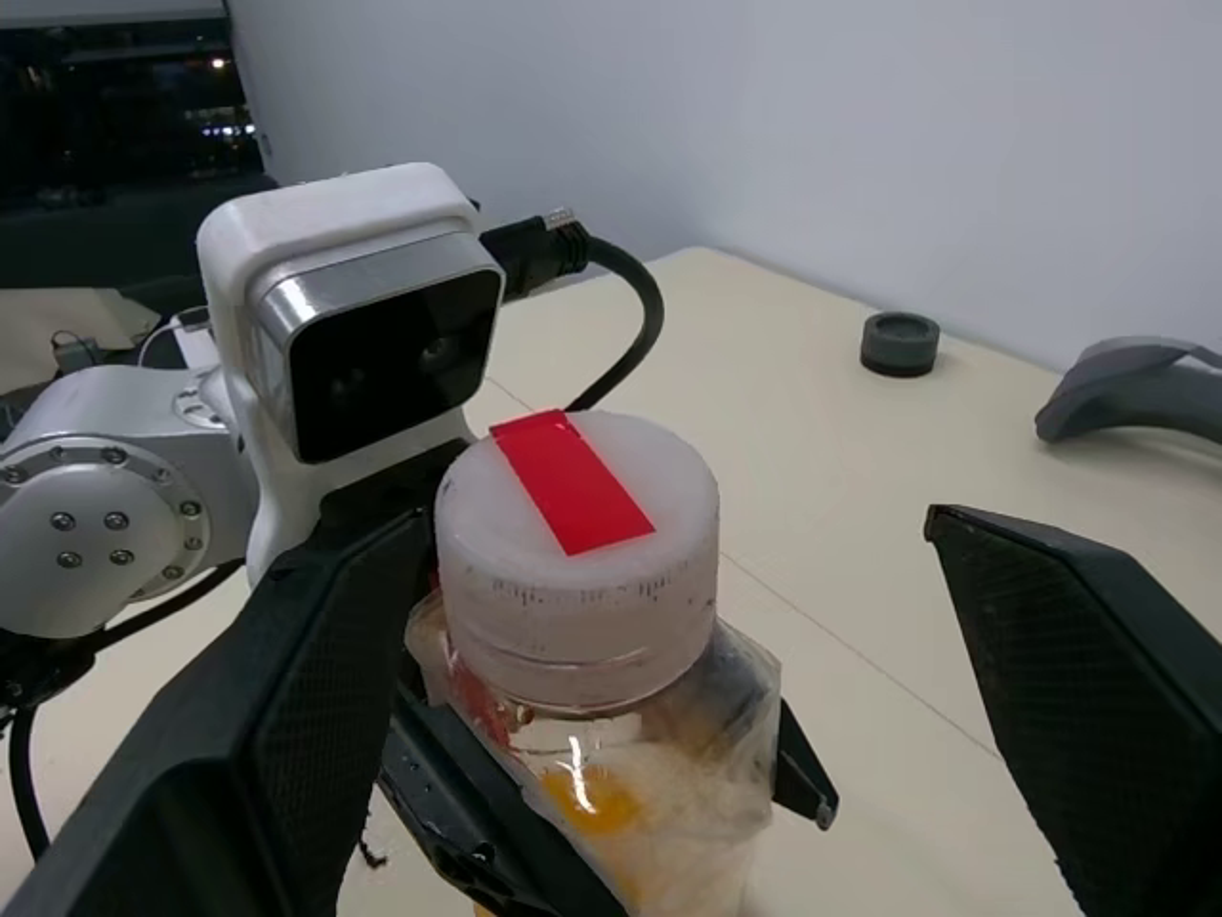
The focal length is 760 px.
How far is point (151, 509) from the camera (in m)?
0.195
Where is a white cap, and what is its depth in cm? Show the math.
Pixel: (596, 629)
Edge pixels: (440, 555), (717, 563)
Span in the image = sqrt((717 - 440)^2 + (563 - 555)^2) = 277 px
True span: about 3.7 cm
Distance from the camera = focal length * true span / span in the image = 760 * 3.7 / 277 = 10.2 cm
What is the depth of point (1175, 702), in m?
0.060
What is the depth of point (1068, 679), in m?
0.073
